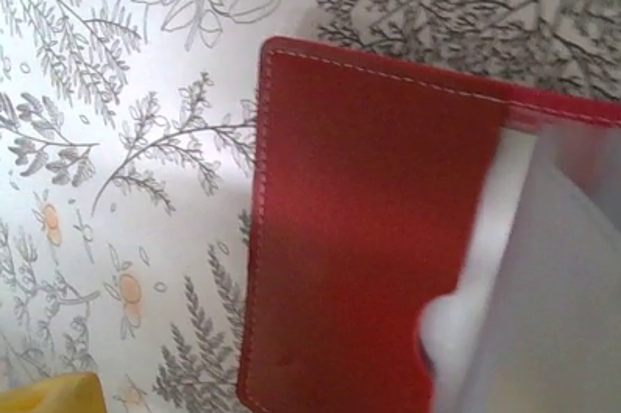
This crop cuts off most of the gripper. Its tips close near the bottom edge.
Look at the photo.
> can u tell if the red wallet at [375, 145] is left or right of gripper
right
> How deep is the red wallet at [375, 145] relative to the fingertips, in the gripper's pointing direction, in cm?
about 4.6 centimetres
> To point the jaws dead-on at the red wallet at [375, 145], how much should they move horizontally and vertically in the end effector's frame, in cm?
1.7 centimetres to the right, then 2.2 centimetres up
